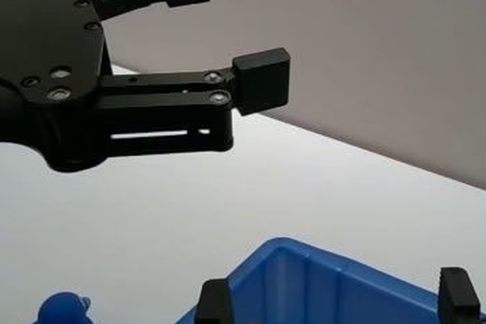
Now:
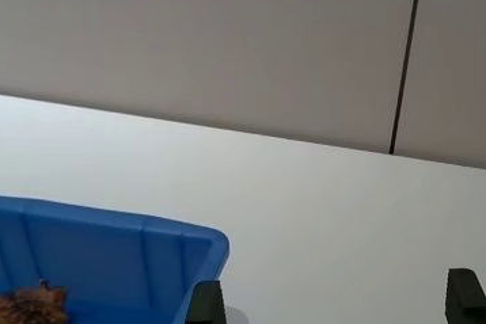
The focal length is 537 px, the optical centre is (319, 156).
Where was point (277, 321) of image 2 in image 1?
out of view
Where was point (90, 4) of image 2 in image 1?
[387, 53]
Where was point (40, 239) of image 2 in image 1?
[340, 303]
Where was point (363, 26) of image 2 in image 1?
out of view
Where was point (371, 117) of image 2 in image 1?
out of view
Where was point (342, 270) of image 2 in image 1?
out of view
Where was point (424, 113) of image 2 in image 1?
out of view
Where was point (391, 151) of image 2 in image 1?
out of view
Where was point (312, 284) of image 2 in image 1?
out of view
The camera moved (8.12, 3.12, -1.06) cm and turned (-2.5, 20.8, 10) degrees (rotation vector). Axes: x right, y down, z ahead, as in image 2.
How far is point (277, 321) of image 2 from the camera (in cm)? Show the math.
In image 1: out of view, so can't triangulate
Depth by eye ≈ 34.5 cm
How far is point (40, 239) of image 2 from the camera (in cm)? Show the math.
In image 1: (340, 303)
Lens distortion: small
Without the rotation = (340, 303) rotated by (2.5, -20.8, -10) degrees = (166, 295)
Parallax in x = 166 - 40 = 126 px
Pixels from centre = 166 - 319 = -153 px
Depth = (focal length · move right - pixels from centre · move ahead) / parallax = (537 · 8.12 - (-153) · (-1.06)) / 126 = (4360.44 - 162.18) / 126 = 4198.26 / 126 = 33.3 cm
